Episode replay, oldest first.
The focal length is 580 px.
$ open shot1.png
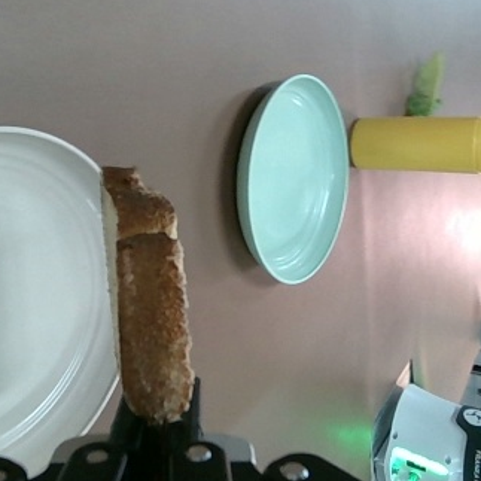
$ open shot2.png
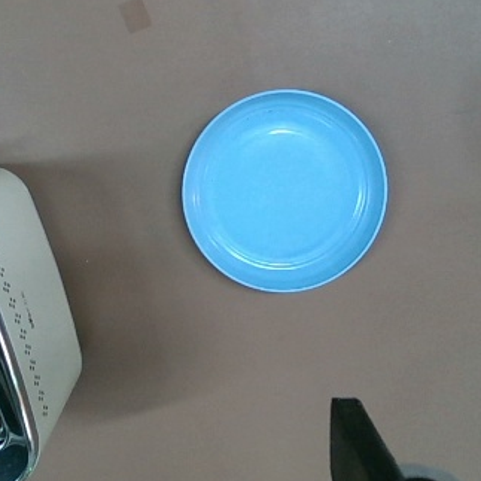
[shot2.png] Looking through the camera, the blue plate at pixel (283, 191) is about 57.3 centimeters away.
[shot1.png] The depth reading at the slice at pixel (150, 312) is 13.7 centimeters.
